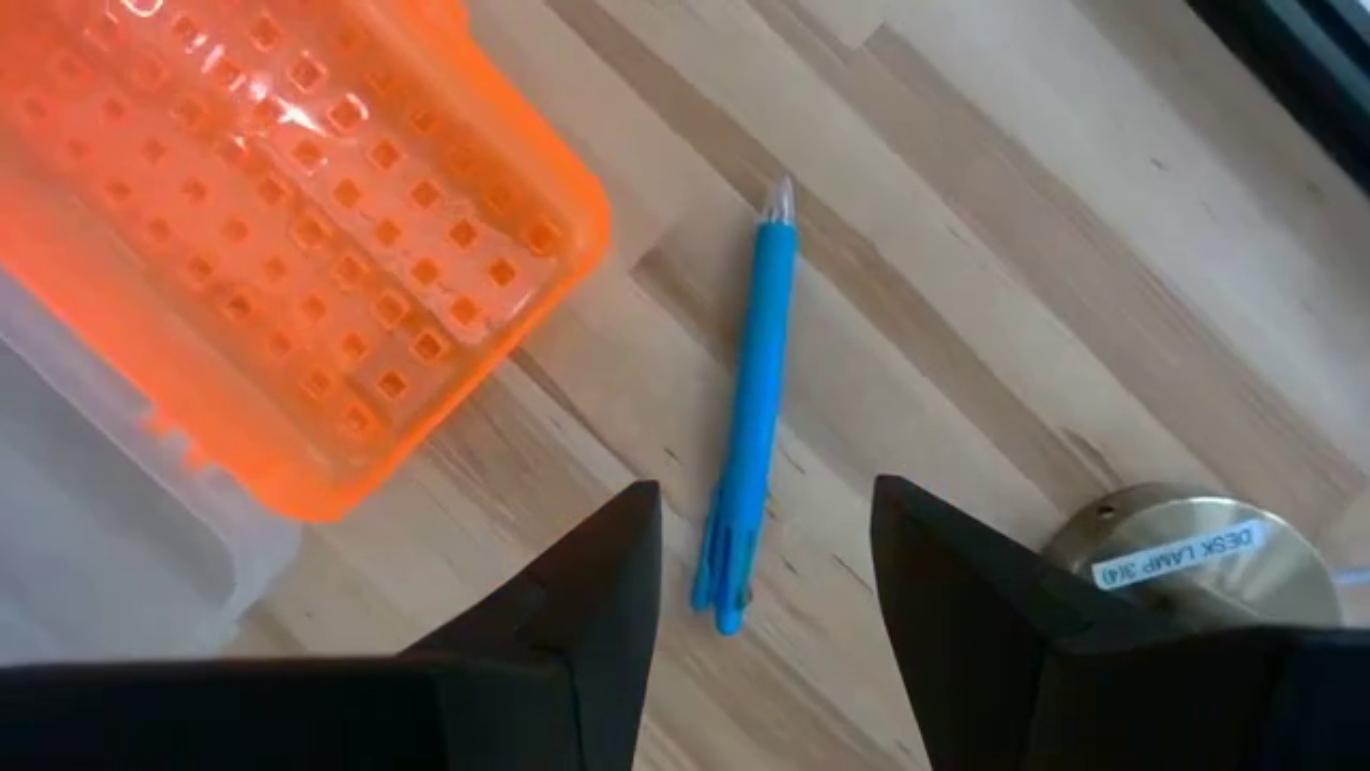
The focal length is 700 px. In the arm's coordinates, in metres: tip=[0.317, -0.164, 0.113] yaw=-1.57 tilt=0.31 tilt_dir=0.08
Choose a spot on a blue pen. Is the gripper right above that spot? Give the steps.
Blue pen: pixel (743, 405)
Going straight down, the gripper lands at: (740, 430)
Offset right in the picture ≈ 0.001 m
Offset up in the picture ≈ 0.008 m
Picture right, in the arm's axes = (cos(yaw), sin(yaw)) = (cos(-1.57), sin(-1.57)) = (0.001, -1.000)
Picture up, in the arm's axes = (-sin(yaw), cos(yaw)) = (1.000, 0.001)
Move = offset right × picture right + offset up × picture up = 0.001 × (0.001, -1.000) + 0.008 × (1.000, 0.001) = (0.008, -0.001) m
Target = tip + move = (0.317, -0.164) + (0.008, -0.001) = (0.325, -0.165) m
Distance to move = √(0.008² + (-0.001)²) = 0.008 m
Lined up (within 0.02 m)? 0.008 < 0.02, so yes
